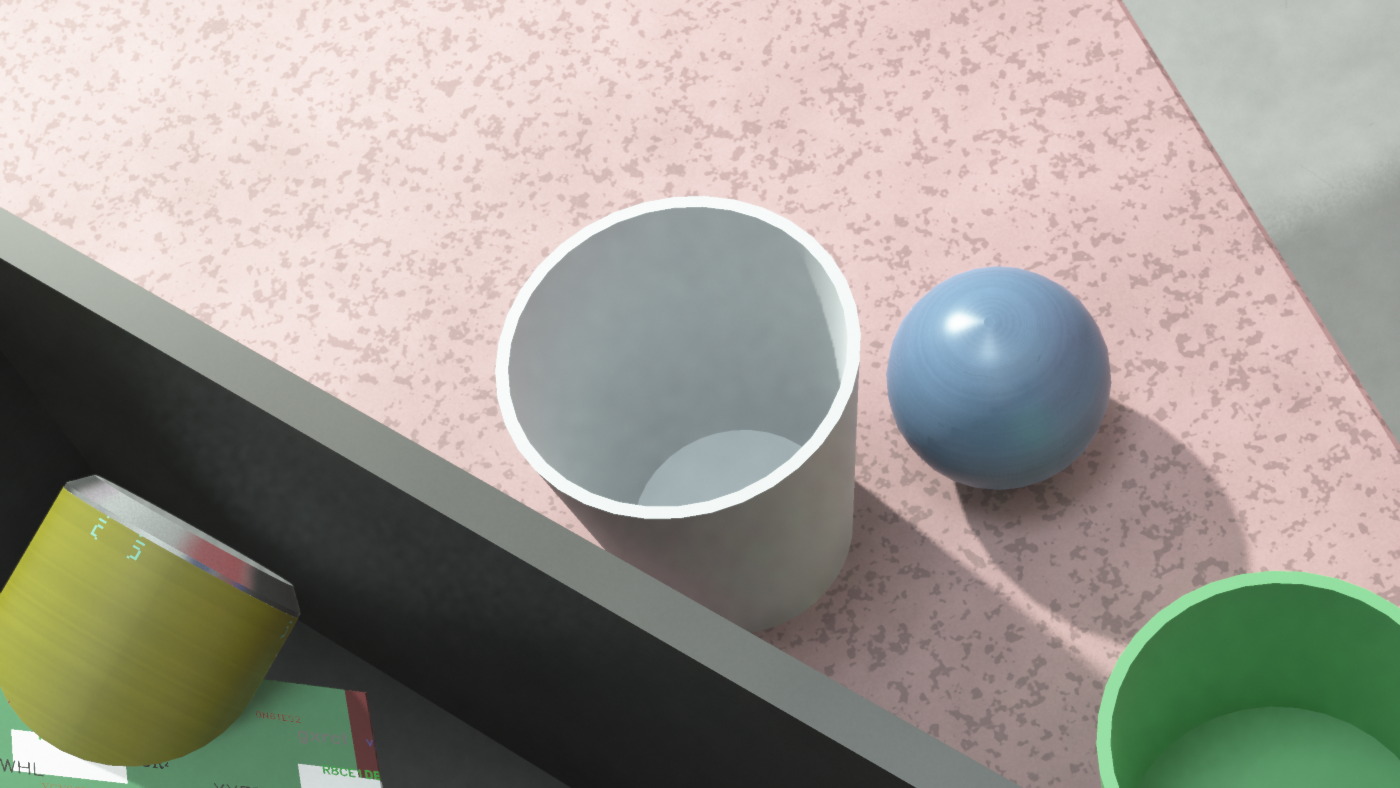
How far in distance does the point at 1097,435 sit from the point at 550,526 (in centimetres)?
22.5

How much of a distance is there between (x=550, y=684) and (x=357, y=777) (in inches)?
2.98

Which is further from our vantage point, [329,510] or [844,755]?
[329,510]

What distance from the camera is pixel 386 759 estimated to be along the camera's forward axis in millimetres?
715

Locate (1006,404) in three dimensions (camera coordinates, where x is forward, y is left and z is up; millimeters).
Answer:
(682, -75, -3)

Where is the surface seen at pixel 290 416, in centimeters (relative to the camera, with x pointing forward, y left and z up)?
(57.1, 8.4, -0.5)

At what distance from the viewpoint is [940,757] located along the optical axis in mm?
512

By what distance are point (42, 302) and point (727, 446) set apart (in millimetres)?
201

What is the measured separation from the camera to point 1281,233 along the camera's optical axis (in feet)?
4.953

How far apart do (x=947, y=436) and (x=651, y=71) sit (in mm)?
175

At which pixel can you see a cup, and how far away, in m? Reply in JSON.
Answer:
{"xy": [694, 399], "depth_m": 0.731}

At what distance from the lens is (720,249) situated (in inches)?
26.87

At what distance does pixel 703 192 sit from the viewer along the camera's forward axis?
30.96 inches

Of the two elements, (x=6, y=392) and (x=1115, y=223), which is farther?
(x=1115, y=223)

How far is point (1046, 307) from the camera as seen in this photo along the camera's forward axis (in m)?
0.689

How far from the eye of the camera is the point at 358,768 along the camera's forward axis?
1.826 ft

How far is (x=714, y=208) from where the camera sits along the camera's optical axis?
2.199ft
